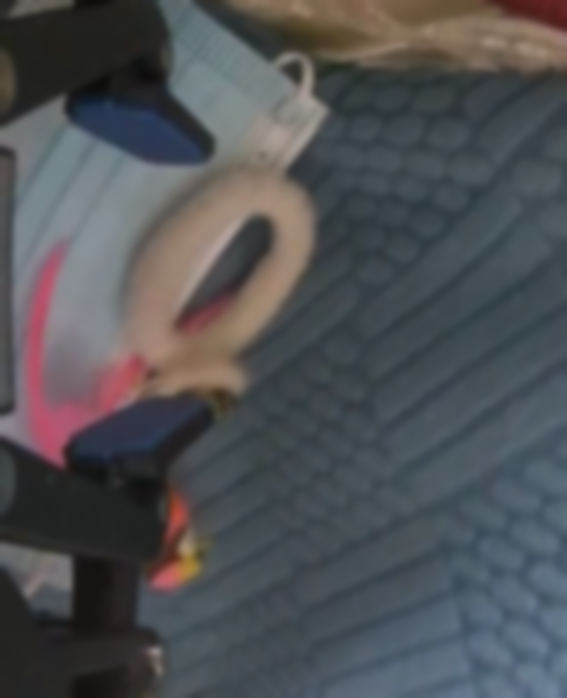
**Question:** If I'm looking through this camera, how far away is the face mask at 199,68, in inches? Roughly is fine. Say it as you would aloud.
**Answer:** seven inches

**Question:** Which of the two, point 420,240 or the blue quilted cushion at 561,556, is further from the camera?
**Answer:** point 420,240

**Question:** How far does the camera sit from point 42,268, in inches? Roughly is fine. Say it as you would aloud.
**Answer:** seven inches

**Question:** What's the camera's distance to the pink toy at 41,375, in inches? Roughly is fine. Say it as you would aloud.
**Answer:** eight inches

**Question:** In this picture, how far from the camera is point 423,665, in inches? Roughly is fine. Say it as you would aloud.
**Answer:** seven inches

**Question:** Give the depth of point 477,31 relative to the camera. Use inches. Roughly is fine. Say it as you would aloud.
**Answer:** five inches

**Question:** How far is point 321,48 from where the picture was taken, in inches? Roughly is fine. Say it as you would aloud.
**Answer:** seven inches

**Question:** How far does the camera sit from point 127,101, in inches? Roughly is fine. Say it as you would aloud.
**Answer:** four inches

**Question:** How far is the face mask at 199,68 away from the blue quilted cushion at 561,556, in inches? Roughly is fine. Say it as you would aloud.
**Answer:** six inches

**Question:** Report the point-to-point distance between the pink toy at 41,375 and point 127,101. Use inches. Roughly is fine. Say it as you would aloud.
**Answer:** five inches

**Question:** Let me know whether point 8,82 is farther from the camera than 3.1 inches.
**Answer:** no

